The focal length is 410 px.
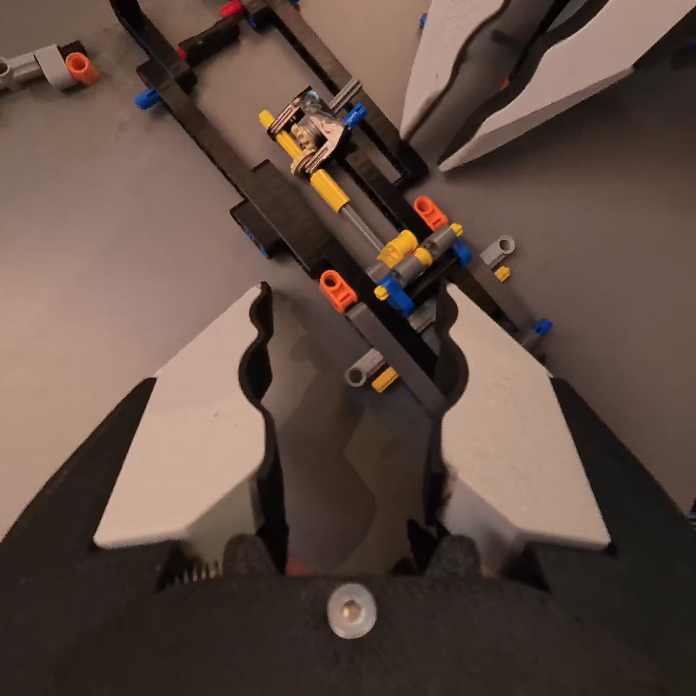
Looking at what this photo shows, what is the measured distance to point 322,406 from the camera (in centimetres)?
15.5

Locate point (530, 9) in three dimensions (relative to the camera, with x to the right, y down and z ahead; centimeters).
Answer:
(8.2, -15.4, 17.3)

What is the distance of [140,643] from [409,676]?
30 millimetres

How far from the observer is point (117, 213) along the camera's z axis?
0.151m

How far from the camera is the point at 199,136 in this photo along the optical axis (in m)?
0.147

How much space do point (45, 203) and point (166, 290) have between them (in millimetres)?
54

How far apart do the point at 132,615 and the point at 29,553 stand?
0.074 ft

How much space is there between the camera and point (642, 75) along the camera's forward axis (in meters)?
0.177

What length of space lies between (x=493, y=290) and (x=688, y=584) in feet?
0.374

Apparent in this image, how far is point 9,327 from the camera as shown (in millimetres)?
145

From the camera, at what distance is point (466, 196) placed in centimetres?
16.5

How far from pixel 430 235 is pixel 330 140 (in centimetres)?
5.2

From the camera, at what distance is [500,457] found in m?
0.073

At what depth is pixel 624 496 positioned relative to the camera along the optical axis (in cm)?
6.7

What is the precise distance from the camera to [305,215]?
0.149 metres

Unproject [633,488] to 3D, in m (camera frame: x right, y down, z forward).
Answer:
(0.048, 0.023, 0.068)

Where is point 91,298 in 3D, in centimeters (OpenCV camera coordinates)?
(-9.3, -1.9, 14.8)
